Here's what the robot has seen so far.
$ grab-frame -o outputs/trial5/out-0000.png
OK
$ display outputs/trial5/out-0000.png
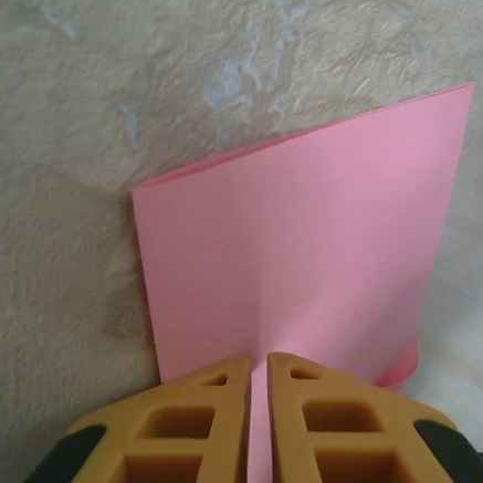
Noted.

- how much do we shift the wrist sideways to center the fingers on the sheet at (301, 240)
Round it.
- Right by 1 centimeter.
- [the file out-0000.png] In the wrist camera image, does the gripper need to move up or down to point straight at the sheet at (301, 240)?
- Up.
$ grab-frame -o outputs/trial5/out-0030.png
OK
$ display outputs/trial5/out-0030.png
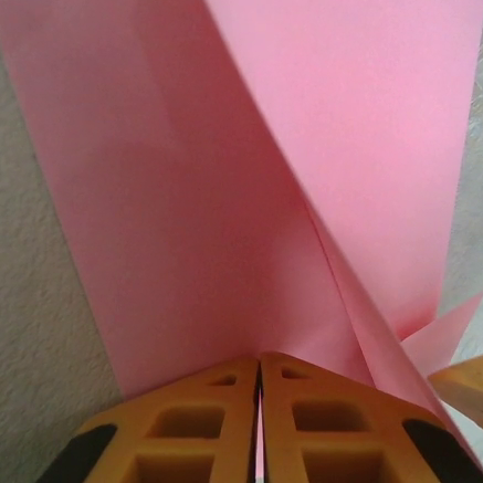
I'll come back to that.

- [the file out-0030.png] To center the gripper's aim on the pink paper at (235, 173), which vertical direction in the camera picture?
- Up.
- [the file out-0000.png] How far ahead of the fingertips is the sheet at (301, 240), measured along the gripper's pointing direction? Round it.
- 1 centimeter.
